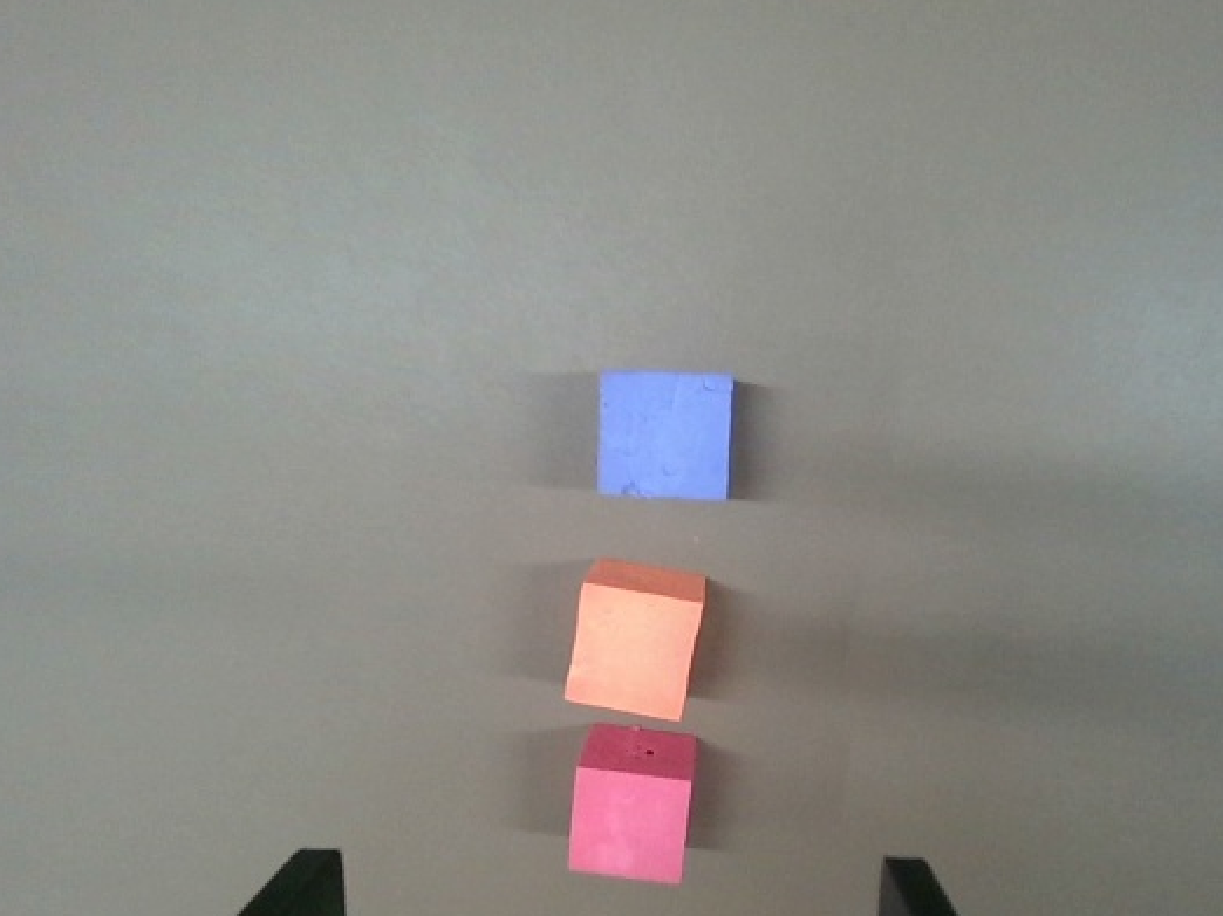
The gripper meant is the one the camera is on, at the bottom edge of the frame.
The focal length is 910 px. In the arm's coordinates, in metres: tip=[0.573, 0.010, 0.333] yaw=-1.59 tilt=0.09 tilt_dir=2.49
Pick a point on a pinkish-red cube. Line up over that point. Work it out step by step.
Pinkish-red cube: pixel (633, 778)
Spot straight below the gripper: (679, 599)
Gap right in the image ~ -0.025 m
Gap up in the image ~ -0.094 m
Image right, in the arm's axes = (cos(yaw), sin(yaw)) = (cos(-1.59), sin(-1.59)) = (-0.019, -1.000)
Image up, in the arm's axes = (-sin(yaw), cos(yaw)) = (1.000, -0.019)
Move = gap right * image right + gap up * image up = -0.025 * (-0.019, -1.000) + (-0.094) * (1.000, -0.019) = (-0.094, 0.027) m
New position = tip + move = (0.573, 0.010) + (-0.094, 0.027) = (0.479, 0.037) m
Length of the move = sqrt((-0.094)**2 + 0.027**2) = 0.098 m
Lined up to begin with (within 0.02 m)? 0.098 >= 0.02, so no
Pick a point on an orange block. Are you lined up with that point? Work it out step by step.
Orange block: pixel (640, 612)
Spot straight below the gripper: (679, 599)
Gap right in the image ~ -0.019 m
Gap up in the image ~ -0.006 m
Image right, in the arm's axes = (cos(yaw), sin(yaw)) = (cos(-1.59), sin(-1.59)) = (-0.019, -1.000)
Image up, in the arm's axes = (-sin(yaw), cos(yaw)) = (1.000, -0.019)
Move = gap right * image right + gap up * image up = -0.019 * (-0.019, -1.000) + (-0.006) * (1.000, -0.019) = (-0.006, 0.019) m
New position = tip + move = (0.573, 0.010) + (-0.006, 0.019) = (0.567, 0.029) m
Length of the move = sqrt((-0.006)**2 + 0.019**2) = 0.01992 m
Lined up (within 0.02 m)? 0.01992 < 0.02, so yes
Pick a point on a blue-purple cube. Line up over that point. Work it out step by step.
Blue-purple cube: pixel (666, 420)
Spot straight below the gripper: (679, 599)
Gap right in the image ~ -0.004 m
Gap up in the image ~ 0.087 m
Image right, in the arm's axes = (cos(yaw), sin(yaw)) = (cos(-1.59), sin(-1.59)) = (-0.019, -1.000)
Image up, in the arm's axes = (-sin(yaw), cos(yaw)) = (1.000, -0.019)
Move = gap right * image right + gap up * image up = -0.004 * (-0.019, -1.000) + 0.087 * (1.000, -0.019) = (0.087, 0.002) m
New position = tip + move = (0.573, 0.010) + (0.087, 0.002) = (0.660, 0.012) m
Length of the move = sqrt(0.087**2 + 0.002**2) = 0.087 m
Lined up to begin with (within 0.02 m)? 0.087 >= 0.02, so no
